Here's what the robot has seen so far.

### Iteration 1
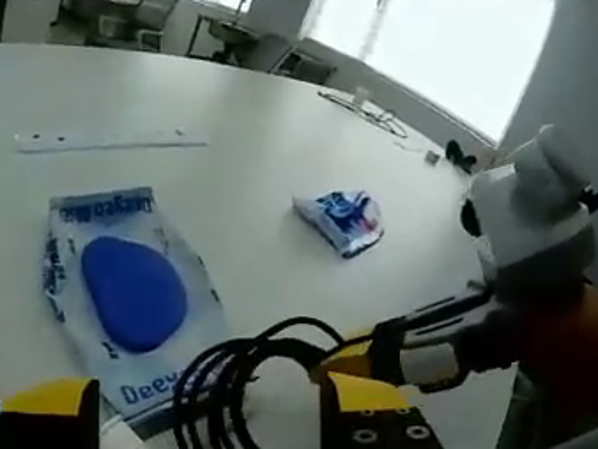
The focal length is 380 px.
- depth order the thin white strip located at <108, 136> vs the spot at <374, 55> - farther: The spot at <374, 55>
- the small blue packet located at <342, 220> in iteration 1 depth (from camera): 49.4 cm

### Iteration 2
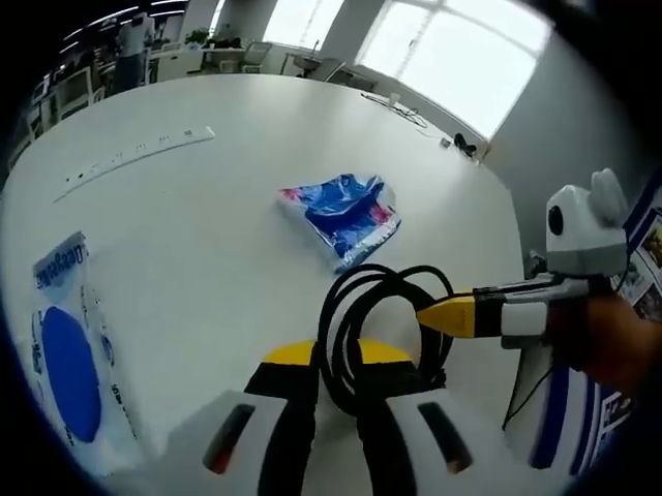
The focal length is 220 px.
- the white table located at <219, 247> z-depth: 16.8 cm
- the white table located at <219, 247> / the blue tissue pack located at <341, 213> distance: 11.9 cm
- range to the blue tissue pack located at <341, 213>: 21.1 cm
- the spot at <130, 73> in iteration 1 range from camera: 73.4 cm
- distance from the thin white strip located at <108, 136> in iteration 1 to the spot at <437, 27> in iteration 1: 246.8 cm
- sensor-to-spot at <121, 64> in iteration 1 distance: 76.9 cm
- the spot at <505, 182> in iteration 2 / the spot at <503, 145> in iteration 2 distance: 34.6 cm
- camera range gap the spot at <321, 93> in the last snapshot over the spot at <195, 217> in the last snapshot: 49.3 cm
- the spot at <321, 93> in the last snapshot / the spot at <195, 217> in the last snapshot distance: 73.5 cm
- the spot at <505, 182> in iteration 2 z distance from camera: 149.0 cm
